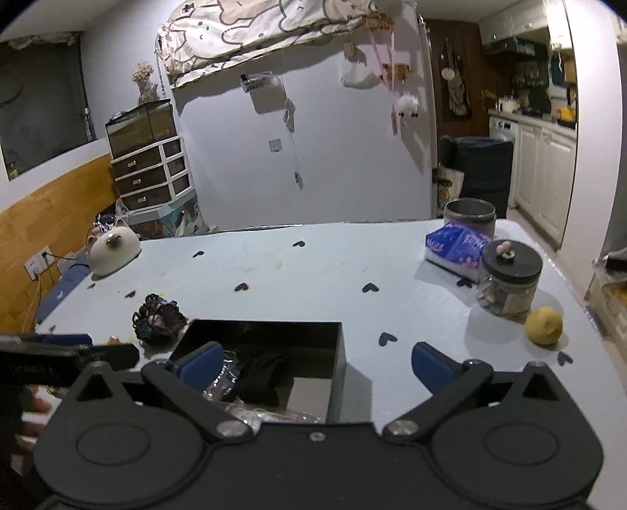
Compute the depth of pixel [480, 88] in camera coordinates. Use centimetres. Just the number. 236.8
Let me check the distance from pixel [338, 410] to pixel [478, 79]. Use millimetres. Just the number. 3491
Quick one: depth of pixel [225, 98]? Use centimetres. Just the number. 109.1
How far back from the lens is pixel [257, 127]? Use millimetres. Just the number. 1163
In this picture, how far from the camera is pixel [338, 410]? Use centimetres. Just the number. 28.2
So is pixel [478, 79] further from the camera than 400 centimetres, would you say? no
